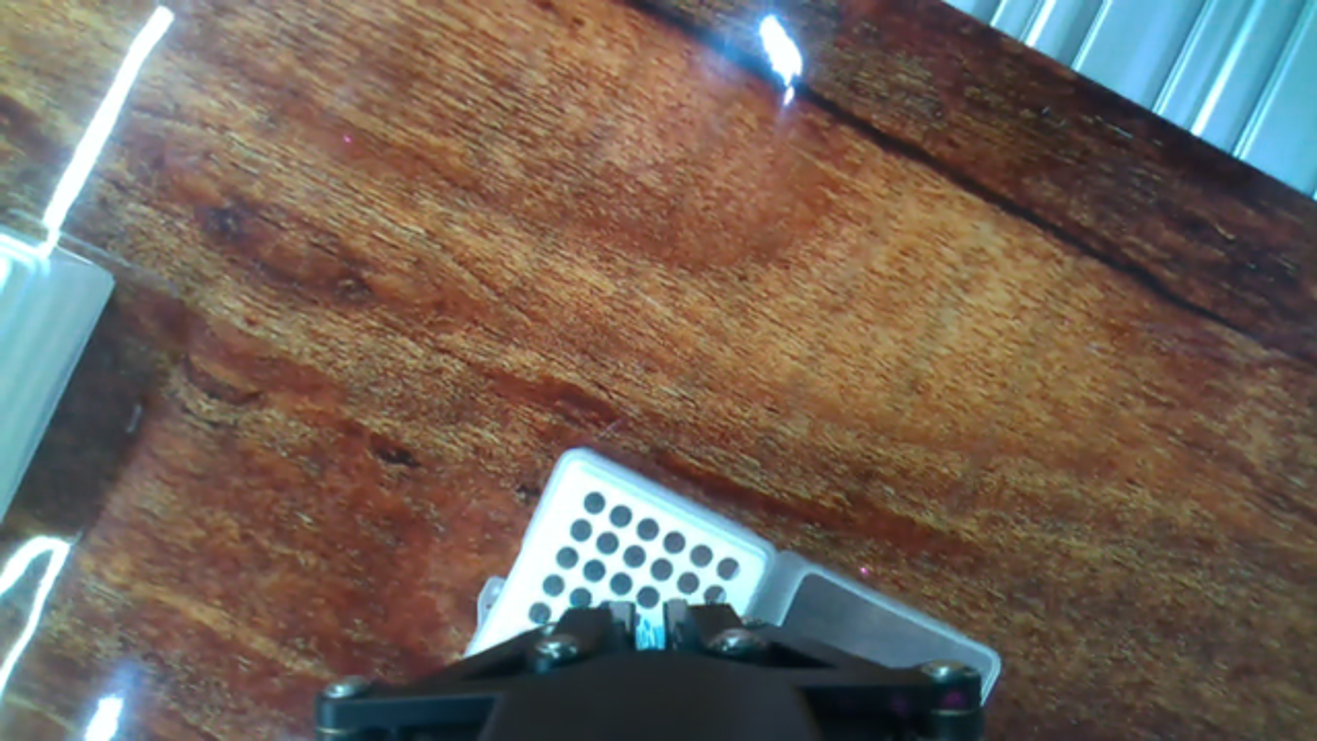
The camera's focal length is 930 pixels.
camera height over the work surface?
roughly 15.1 inches

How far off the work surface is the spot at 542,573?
roughly 2.2 inches

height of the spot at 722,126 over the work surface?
roughly 0.0 inches

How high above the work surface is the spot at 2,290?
roughly 2.2 inches

